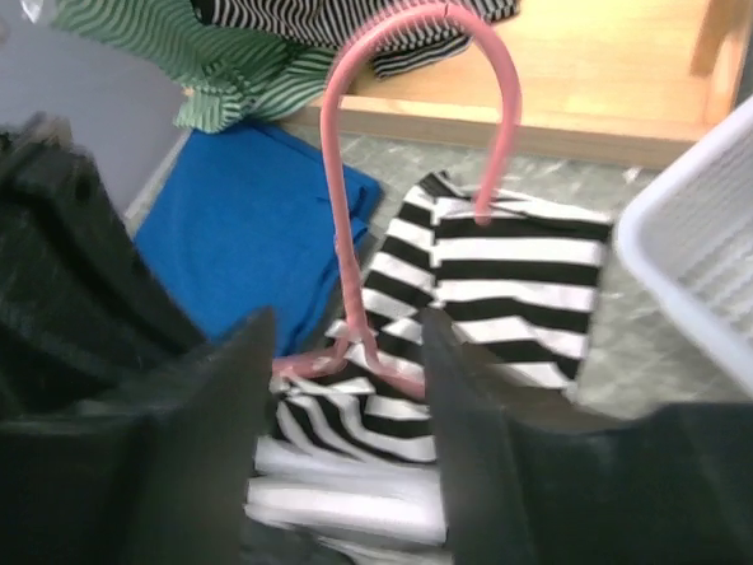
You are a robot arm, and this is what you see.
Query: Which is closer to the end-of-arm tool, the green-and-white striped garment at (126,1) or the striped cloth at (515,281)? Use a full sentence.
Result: Given the green-and-white striped garment at (126,1) and the striped cloth at (515,281), the closer one to the gripper is the striped cloth.
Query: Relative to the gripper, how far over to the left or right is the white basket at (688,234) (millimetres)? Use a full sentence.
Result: The sideways correction needed to align the end effector with the white basket at (688,234) is 251 millimetres right.
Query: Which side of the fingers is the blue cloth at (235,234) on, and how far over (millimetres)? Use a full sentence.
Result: The lateral move that lines the hand up with the blue cloth at (235,234) is 137 millimetres left.
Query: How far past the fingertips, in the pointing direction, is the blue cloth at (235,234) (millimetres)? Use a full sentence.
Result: Looking down the gripper's axis, the fingertips are behind the blue cloth at (235,234) by 288 millimetres.
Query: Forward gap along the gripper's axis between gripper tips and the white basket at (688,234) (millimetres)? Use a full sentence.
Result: Only counting the approach direction, the white basket at (688,234) is forward of the fingertip plane by 175 millimetres.
